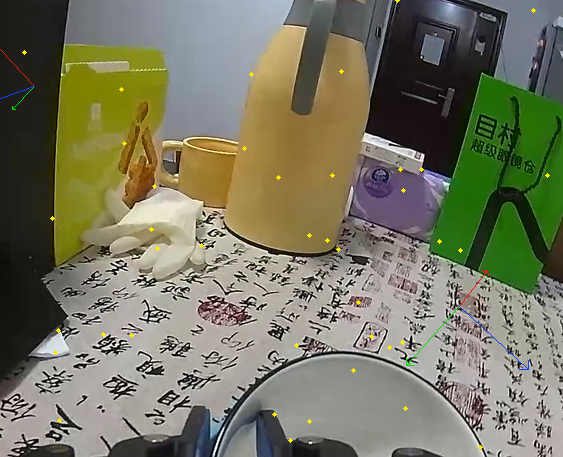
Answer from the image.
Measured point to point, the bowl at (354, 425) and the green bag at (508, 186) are 0.541 m apart.
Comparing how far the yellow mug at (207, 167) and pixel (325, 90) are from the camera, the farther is the yellow mug at (207, 167).
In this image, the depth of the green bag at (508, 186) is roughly 0.602 m.
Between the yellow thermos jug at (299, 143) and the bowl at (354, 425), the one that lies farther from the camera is the yellow thermos jug.
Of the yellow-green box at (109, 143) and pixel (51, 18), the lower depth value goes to pixel (51, 18).
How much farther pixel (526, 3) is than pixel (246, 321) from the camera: 3.546 m.
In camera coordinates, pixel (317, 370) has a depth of 0.169 m.
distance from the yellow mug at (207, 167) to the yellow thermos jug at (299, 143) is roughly 0.171 m
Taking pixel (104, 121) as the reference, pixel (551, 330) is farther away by 0.106 m.
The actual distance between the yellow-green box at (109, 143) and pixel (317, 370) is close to 0.354 m.
